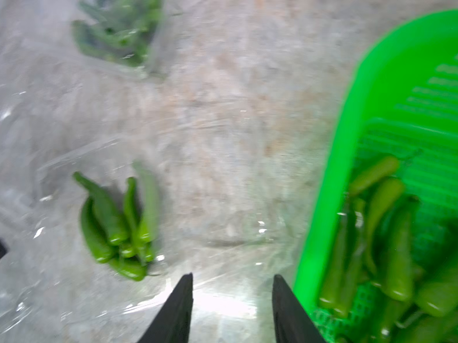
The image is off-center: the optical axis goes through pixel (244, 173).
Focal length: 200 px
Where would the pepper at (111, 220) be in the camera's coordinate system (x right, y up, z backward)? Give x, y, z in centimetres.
[-15.4, -5.3, -23.9]
